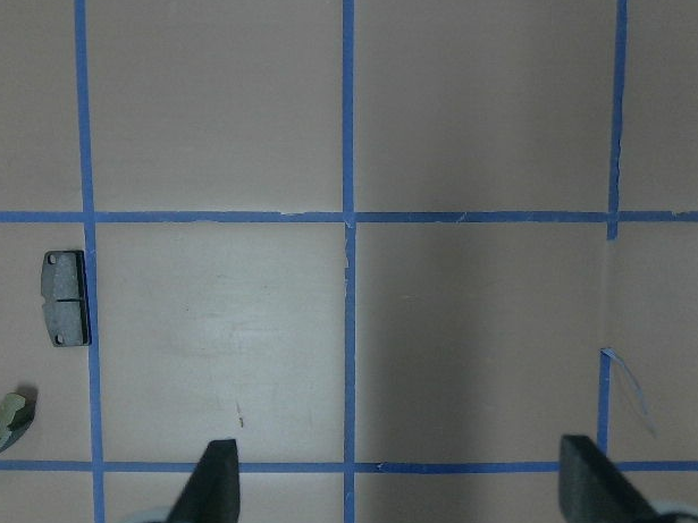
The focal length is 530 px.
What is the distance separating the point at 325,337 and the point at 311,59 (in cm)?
25.4

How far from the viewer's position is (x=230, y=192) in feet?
1.589

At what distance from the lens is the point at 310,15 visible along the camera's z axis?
1.540ft

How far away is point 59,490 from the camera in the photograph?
0.512 m

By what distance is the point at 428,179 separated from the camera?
0.481 meters

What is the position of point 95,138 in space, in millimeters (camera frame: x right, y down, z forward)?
(-231, -112, 482)

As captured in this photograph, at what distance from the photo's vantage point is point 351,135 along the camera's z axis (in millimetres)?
478

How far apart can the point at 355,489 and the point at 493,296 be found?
22.7 centimetres

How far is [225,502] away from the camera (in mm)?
133

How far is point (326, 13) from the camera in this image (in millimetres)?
469

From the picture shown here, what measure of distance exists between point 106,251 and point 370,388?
10.95 inches

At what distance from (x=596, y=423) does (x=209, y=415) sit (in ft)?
1.210

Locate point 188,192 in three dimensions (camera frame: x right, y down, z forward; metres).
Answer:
(-0.147, -0.064, 0.485)

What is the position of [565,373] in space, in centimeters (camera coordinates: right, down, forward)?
(20.5, 10.6, 49.5)

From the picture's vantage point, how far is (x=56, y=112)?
48.0cm

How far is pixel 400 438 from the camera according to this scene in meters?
0.503

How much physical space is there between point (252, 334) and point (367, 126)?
0.220 meters

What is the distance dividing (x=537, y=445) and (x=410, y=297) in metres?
0.188
